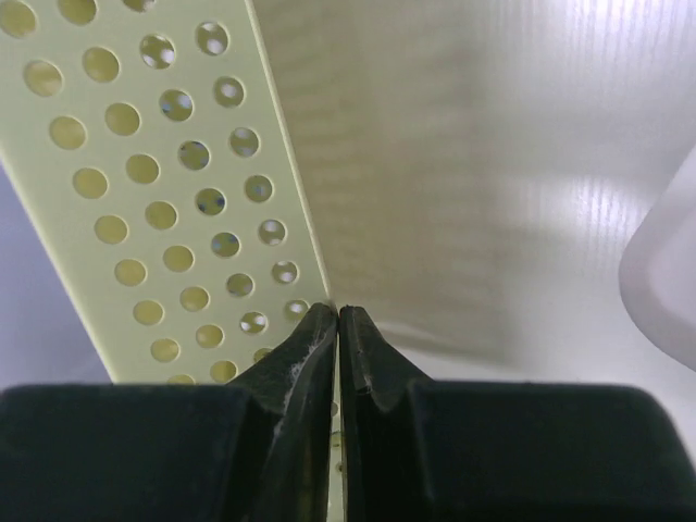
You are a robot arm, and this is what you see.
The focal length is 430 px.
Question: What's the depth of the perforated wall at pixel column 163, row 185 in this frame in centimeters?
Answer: 11.9

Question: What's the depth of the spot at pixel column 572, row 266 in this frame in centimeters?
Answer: 17.1

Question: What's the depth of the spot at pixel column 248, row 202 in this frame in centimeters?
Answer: 12.8

